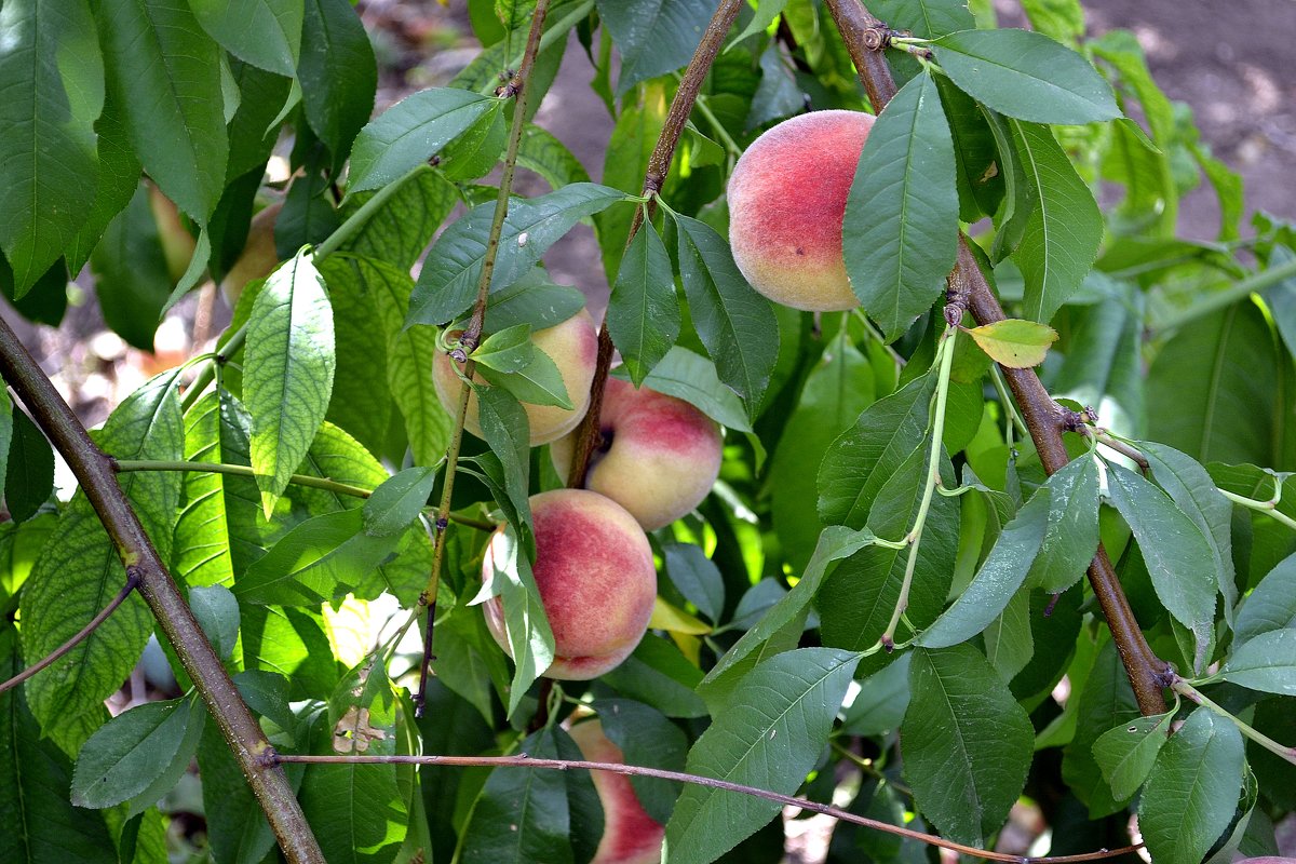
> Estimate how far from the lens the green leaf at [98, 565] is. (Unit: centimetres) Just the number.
69.3
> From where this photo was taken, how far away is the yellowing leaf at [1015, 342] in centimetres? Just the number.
59.2
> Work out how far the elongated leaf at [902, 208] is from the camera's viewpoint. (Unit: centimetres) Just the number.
58.0
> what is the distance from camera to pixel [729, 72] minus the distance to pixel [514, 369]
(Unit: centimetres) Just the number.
25.5
